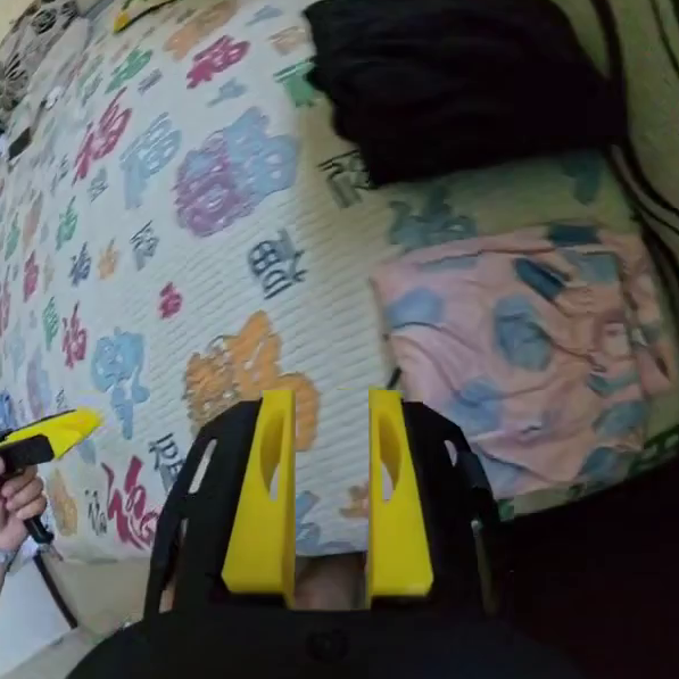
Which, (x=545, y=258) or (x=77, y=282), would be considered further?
(x=77, y=282)

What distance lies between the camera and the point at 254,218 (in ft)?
1.07

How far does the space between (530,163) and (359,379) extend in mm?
266

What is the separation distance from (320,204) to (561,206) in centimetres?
22.9

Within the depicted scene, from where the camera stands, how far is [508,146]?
0.23 meters

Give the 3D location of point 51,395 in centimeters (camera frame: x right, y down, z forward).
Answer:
(-56.4, 8.1, 46.9)

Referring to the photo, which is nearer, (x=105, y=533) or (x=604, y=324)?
(x=604, y=324)

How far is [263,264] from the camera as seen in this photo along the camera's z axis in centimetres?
32.1

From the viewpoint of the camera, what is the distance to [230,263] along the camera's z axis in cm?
33.3

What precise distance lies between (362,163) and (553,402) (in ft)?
0.93

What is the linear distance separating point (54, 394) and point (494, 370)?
718mm

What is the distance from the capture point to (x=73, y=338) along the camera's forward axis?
0.44 m

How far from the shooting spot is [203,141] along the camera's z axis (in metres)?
0.36

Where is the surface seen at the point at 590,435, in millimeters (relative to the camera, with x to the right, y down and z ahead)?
(222, 74, 220)

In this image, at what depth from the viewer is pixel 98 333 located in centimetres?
40.7

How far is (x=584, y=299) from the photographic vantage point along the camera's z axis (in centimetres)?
23.2

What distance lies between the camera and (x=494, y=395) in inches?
9.81

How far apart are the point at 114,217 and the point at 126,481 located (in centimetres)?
40.2

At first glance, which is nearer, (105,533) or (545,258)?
(545,258)

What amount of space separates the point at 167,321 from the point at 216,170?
0.19m

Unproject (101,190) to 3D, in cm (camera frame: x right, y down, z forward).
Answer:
(-39.6, -27.1, 43.3)
